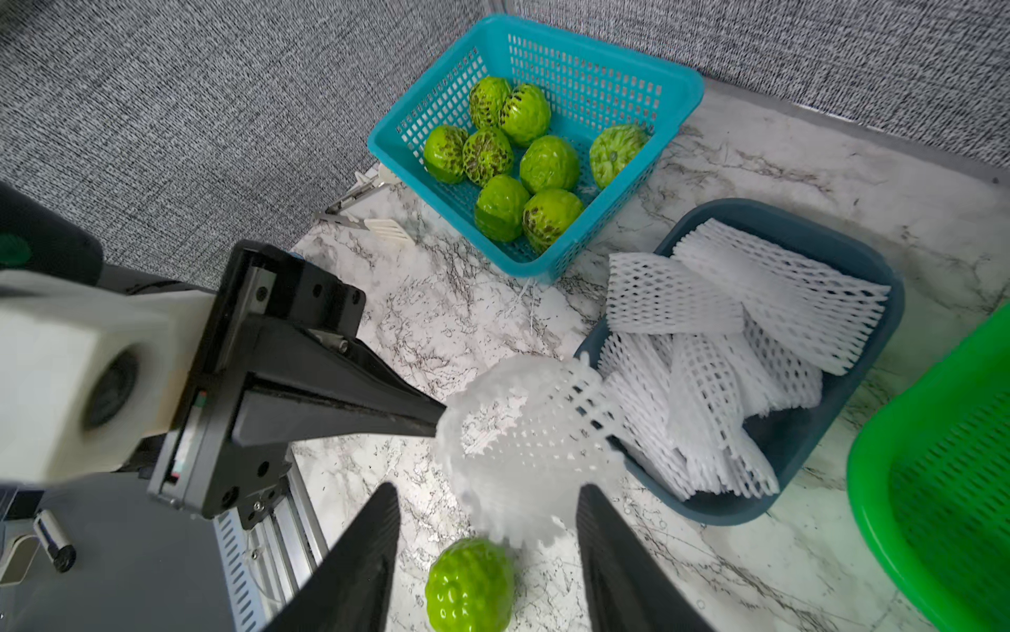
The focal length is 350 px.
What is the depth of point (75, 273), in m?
0.130
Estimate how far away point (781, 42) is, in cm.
38.6
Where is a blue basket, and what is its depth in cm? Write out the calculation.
Location: (605, 84)
Edges: (449, 221), (607, 44)
Size in the image = √((607 − 449)² + (221 − 44)²) = 237 px
Real size ≈ 26.1 cm
Distance = focal length × real size / size in the image = 350 × 26.1 / 237 = 38.5 cm
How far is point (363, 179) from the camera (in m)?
0.596
